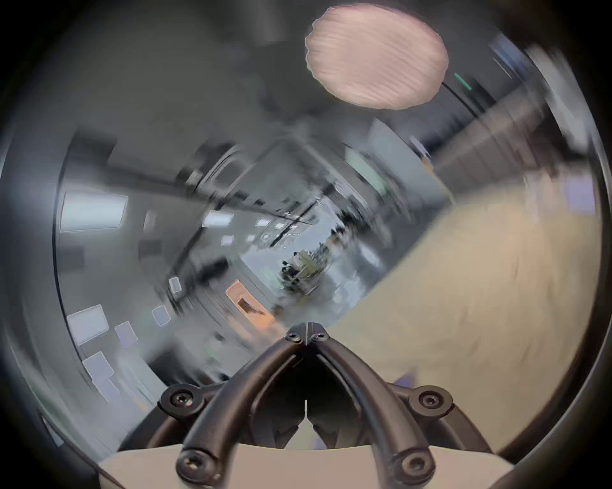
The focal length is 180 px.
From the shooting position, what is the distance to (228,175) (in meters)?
3.401

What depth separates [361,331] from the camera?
2.673 feet

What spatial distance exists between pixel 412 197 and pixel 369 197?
1984 millimetres

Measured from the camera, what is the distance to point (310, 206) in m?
7.353

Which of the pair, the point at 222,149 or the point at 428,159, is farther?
the point at 222,149

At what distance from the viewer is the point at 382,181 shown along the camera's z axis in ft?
12.427

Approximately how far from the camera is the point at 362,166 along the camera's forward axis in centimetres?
409.6

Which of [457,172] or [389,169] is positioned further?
[389,169]

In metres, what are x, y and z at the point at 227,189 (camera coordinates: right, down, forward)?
(-1.780, -1.263, 3.718)

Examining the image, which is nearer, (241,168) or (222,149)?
(222,149)

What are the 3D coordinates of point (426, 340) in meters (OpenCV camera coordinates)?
(0.375, 0.298, 0.436)

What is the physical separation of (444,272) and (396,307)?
27.0cm

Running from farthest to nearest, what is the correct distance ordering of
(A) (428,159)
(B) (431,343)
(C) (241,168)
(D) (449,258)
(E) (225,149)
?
1. (C) (241,168)
2. (E) (225,149)
3. (A) (428,159)
4. (D) (449,258)
5. (B) (431,343)

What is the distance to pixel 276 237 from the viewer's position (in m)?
7.611

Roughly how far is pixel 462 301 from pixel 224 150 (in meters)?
3.691

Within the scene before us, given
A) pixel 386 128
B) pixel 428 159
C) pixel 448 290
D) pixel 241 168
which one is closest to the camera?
pixel 448 290

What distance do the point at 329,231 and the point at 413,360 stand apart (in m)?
6.951

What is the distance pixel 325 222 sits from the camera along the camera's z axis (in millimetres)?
7278

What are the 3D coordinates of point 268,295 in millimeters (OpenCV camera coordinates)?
(-1563, 2071, 7177)

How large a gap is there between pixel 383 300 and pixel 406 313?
257 mm

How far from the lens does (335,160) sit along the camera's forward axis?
18.920ft

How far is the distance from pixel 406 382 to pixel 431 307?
29.3 cm

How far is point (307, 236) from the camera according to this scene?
291.77 inches
